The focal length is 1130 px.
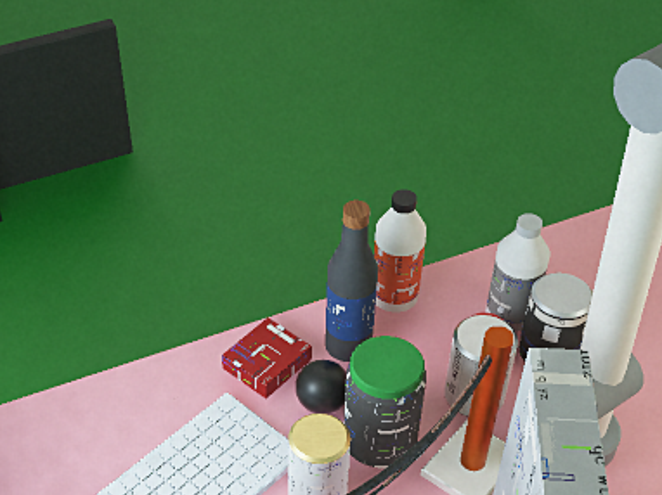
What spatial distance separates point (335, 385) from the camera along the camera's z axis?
1.312 meters

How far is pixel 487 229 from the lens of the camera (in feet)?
8.259

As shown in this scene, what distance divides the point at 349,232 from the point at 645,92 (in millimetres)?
408

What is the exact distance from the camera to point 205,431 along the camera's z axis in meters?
1.312

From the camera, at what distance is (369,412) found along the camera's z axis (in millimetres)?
1226

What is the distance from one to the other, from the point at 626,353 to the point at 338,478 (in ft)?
1.082

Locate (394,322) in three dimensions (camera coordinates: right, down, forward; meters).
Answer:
(0.082, 0.098, 1.464)

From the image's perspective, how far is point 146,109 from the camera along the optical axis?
2.796 meters

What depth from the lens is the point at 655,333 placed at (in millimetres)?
1463

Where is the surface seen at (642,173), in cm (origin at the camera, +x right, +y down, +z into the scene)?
(27.8, -6.5, 103.4)

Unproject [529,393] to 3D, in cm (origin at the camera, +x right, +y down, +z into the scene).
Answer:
(18.2, 13.4, 103.5)

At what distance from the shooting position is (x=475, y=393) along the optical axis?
1.197 meters

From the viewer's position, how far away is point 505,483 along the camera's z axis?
3.753ft

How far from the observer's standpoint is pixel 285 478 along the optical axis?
50.58 inches
